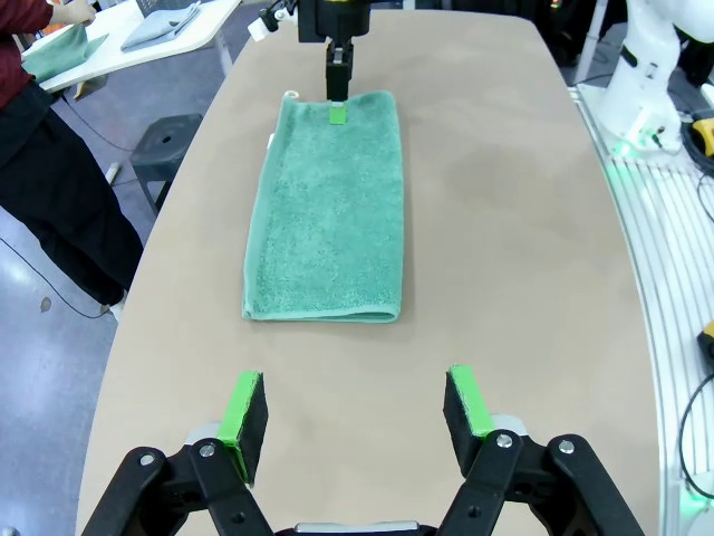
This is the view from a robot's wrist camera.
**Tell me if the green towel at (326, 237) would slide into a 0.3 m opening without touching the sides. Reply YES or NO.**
YES

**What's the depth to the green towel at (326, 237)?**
440 mm

